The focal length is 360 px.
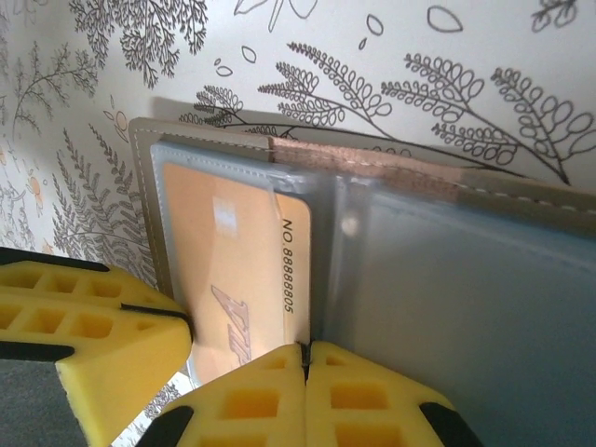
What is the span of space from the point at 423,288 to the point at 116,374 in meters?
0.086

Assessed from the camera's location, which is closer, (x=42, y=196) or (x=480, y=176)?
(x=480, y=176)

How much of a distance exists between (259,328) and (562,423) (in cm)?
6.8

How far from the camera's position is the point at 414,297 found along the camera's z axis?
0.229ft

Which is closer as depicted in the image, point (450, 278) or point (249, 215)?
point (450, 278)

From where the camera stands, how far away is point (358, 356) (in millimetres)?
84

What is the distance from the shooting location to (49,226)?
22.3 cm

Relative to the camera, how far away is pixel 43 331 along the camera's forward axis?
0.105m

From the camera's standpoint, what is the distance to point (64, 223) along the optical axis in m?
0.205

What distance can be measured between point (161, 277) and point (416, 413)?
0.105m

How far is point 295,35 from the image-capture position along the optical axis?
0.081m

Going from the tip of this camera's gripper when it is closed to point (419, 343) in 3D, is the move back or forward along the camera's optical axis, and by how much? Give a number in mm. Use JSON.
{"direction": "back", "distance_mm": 21}

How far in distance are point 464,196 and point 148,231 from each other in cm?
10.8

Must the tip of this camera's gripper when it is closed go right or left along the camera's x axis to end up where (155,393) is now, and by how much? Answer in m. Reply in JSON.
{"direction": "left", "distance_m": 0.047}

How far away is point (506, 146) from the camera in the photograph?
62 millimetres

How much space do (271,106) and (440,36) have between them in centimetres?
4.2

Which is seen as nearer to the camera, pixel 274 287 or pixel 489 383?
pixel 489 383

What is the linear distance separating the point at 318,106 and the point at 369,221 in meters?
0.030

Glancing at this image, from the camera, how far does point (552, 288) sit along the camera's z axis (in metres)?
0.054

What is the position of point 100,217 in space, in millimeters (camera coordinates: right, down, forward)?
(-96, -3, 173)

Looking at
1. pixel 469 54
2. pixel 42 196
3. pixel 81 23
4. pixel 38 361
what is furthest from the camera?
pixel 42 196

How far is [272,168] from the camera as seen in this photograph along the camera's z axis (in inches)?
3.15

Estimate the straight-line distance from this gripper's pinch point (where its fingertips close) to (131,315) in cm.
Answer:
5.8

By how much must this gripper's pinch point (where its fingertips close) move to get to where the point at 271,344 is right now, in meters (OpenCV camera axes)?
(-0.009, -0.003, 0.006)

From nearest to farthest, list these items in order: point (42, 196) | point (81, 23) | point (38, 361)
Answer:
1. point (38, 361)
2. point (81, 23)
3. point (42, 196)

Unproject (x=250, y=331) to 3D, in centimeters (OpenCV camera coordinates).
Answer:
(-1.4, 3.1, 10.3)

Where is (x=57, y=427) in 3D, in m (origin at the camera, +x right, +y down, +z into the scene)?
(-0.064, 0.054, 0.095)
